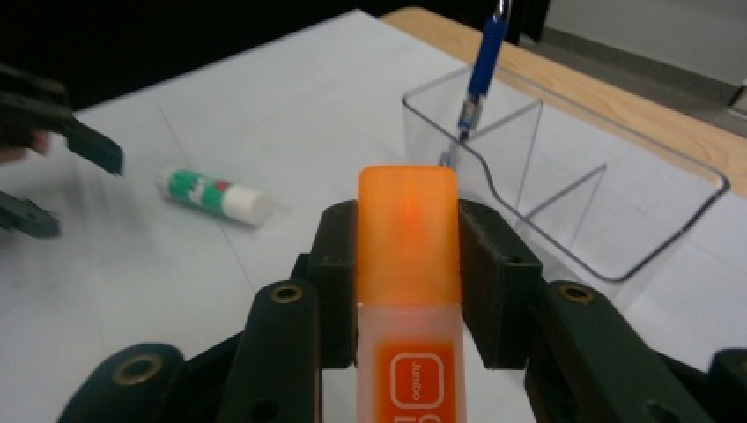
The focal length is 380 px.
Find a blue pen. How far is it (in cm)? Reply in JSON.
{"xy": [495, 23], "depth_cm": 19.4}
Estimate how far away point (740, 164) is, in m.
0.302
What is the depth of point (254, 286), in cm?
25.1
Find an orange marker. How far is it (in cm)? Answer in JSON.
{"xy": [411, 356], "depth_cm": 7.4}
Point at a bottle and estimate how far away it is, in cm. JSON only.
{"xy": [215, 196], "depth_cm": 28.0}
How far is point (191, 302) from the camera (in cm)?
24.7
